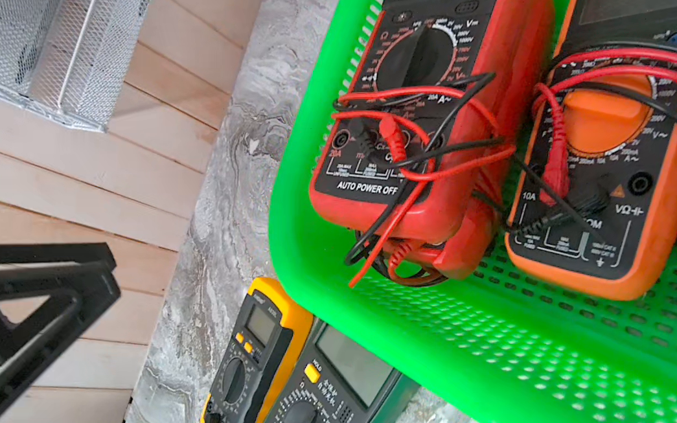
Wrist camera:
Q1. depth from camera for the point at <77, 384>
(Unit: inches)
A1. 24.8in

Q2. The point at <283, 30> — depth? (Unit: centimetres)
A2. 58.4cm

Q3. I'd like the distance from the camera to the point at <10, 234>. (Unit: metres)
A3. 0.580m

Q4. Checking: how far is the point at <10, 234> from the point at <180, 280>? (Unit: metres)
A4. 0.194m

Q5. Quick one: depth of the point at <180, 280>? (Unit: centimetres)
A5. 58.8cm

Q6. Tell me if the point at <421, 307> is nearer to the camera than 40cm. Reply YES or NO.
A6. YES

